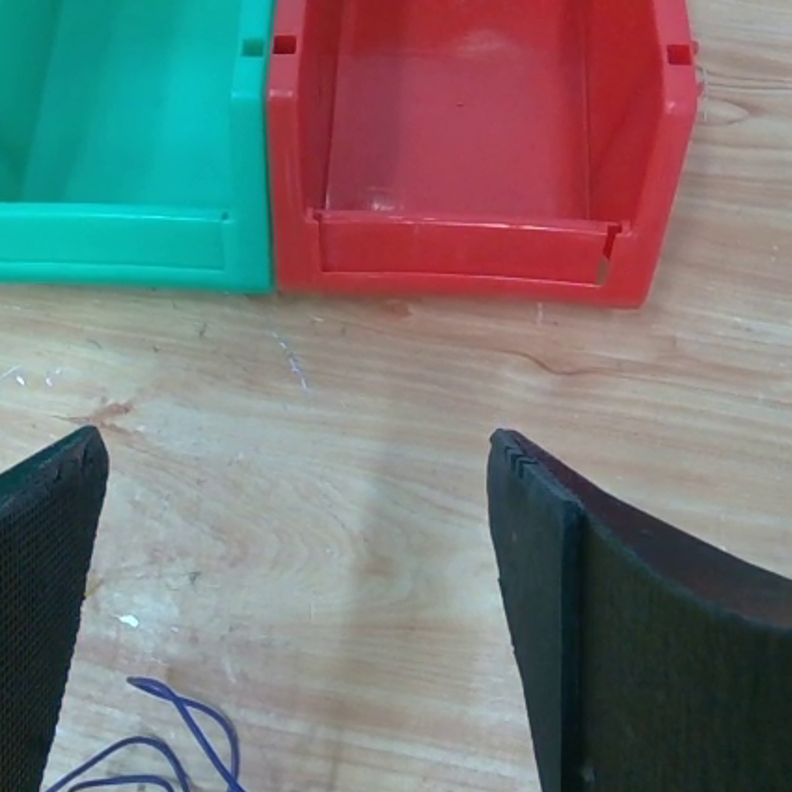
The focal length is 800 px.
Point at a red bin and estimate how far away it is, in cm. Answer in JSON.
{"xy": [483, 82], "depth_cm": 31.6}
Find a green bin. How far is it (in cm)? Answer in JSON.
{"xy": [71, 77], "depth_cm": 33.2}
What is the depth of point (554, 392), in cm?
27.8
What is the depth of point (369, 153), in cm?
30.9
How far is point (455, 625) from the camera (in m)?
0.258
